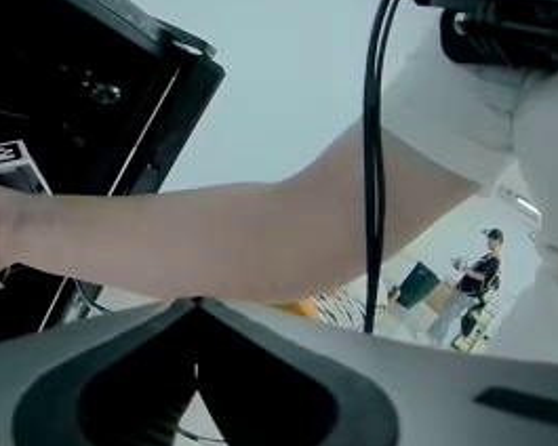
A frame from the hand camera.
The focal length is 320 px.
What distance separates the spot at [297, 156] from the camera?
A) 766 millimetres
B) 1676 millimetres
C) 350 millimetres
B) 1676 millimetres
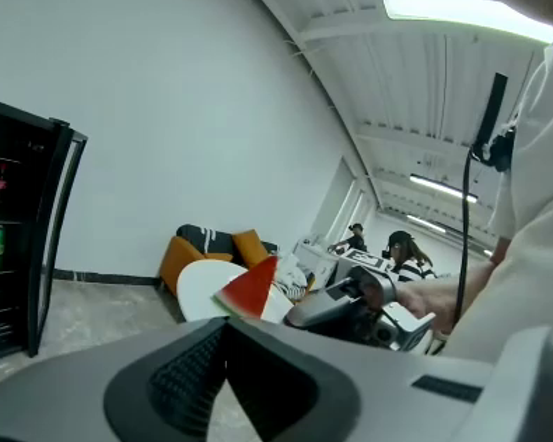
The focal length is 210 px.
What distance separates the spot at [115, 147] from the camera?
A) 3066 millimetres
B) 1735 millimetres
C) 982 millimetres
C) 982 millimetres
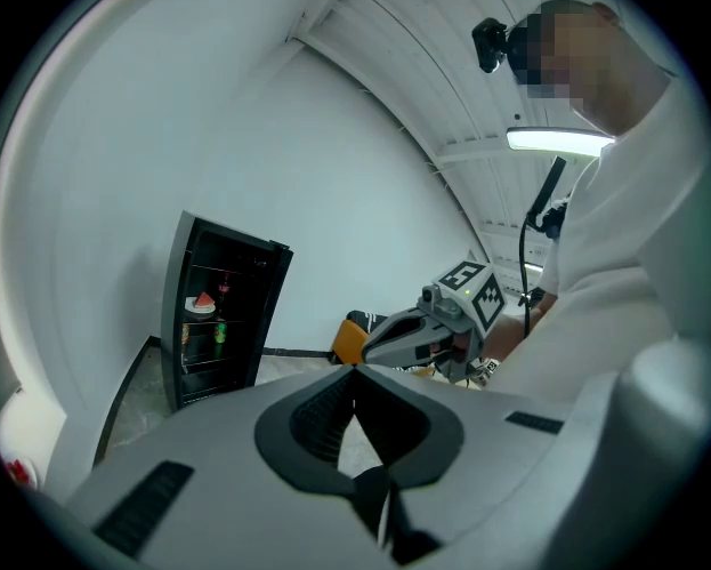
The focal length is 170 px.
What distance separates the spot at [303, 242] from the camera?
A) 536 millimetres
B) 830 millimetres
C) 1285 millimetres
D) 1990 millimetres
C) 1285 millimetres
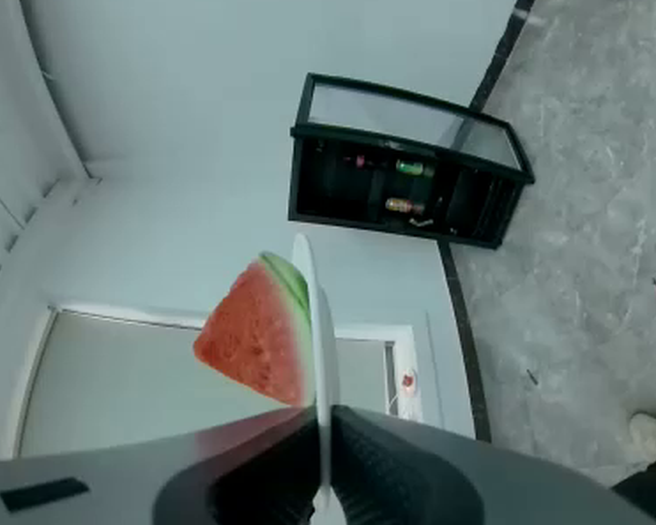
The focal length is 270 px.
What distance separates the spot at [552, 398] from the camera?
A) 512 millimetres
B) 1692 millimetres
C) 1136 millimetres
D) 762 millimetres
D) 762 millimetres
